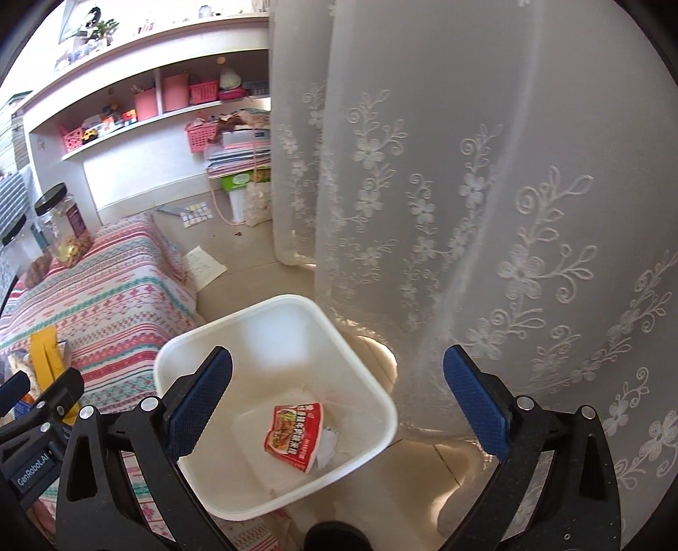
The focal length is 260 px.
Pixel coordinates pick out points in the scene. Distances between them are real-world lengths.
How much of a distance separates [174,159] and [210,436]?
1.14m

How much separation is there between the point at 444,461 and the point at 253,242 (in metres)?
0.81

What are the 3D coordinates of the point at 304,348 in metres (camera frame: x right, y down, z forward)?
(-0.053, 0.109, 0.383)

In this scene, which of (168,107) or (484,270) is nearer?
(484,270)

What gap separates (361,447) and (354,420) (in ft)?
0.22

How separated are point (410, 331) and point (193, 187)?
3.742ft

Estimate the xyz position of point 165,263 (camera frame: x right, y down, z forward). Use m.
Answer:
(-0.355, -0.027, 0.449)

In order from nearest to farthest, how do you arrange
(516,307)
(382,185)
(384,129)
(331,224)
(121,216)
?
1. (516,307)
2. (384,129)
3. (382,185)
4. (331,224)
5. (121,216)

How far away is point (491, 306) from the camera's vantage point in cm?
17.6

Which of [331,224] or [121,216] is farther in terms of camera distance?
[121,216]

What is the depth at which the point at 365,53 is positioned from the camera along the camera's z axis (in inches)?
8.49

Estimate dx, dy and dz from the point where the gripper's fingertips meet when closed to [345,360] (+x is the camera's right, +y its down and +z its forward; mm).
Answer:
(6, 56, 150)

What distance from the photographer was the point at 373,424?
27.0cm

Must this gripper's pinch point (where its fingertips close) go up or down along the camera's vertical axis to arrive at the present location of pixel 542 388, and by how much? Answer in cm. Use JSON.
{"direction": "down", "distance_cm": 6.0}

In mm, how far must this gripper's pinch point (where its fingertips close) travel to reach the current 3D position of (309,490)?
153

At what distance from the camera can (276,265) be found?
0.75 m

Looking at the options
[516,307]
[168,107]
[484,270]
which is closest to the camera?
[516,307]

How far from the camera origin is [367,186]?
1.068 ft

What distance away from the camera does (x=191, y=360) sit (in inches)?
11.03

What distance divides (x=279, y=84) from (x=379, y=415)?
0.58 meters

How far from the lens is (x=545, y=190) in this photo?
11.4 centimetres

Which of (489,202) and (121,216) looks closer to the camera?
(489,202)

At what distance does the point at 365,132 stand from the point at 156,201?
1164mm

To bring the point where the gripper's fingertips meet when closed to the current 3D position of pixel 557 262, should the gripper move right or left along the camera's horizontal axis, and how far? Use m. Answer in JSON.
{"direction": "right", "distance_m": 0.130}

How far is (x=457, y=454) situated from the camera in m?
0.39

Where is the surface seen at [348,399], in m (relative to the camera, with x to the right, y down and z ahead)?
(0.011, 0.167, 0.328)

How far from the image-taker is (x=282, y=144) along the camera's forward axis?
0.49 metres
